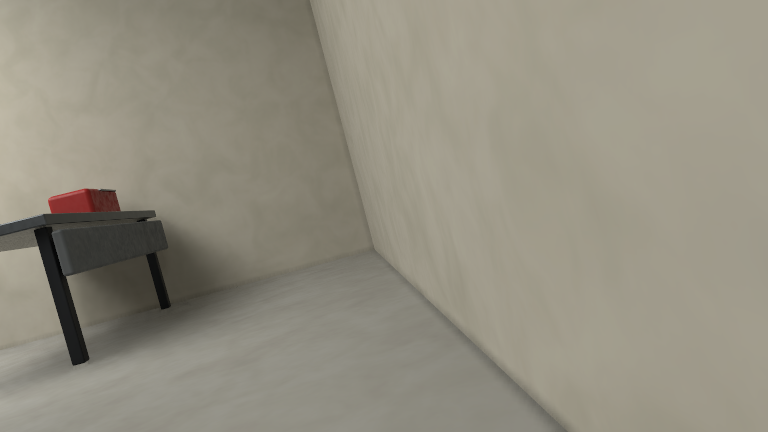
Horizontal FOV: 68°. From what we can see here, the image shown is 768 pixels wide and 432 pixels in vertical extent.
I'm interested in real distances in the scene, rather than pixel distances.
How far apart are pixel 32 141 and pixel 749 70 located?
6341mm

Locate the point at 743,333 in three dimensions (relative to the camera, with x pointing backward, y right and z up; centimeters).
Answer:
(-55.3, 35.0, -11.4)

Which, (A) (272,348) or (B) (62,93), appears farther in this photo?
(B) (62,93)

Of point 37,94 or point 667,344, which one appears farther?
point 37,94

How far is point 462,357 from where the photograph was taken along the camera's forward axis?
5.914 ft

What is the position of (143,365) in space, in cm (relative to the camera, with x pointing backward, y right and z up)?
(-299.3, -126.5, -78.6)

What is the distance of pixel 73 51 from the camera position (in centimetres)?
557.6

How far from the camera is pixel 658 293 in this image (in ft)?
2.255

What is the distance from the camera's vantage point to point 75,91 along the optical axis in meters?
5.585

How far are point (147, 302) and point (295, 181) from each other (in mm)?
1907

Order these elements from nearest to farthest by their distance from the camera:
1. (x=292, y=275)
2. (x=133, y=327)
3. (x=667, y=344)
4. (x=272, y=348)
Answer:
1. (x=667, y=344)
2. (x=272, y=348)
3. (x=133, y=327)
4. (x=292, y=275)

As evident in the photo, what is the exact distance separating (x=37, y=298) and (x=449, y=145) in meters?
5.501

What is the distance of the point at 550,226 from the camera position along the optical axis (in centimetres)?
97.3

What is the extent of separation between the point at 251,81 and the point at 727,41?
565.1cm

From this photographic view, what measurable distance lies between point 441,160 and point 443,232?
0.344 meters

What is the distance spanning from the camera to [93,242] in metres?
3.860

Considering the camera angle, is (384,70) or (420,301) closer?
(384,70)

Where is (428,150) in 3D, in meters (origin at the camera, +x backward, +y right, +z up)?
(-1.830, 0.143, 0.211)

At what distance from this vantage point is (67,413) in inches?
94.29

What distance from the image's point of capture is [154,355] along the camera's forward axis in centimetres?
319.4

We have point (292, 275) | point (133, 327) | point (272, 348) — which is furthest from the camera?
point (292, 275)

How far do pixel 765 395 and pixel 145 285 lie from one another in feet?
19.211

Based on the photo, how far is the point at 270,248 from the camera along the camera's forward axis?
228.48 inches
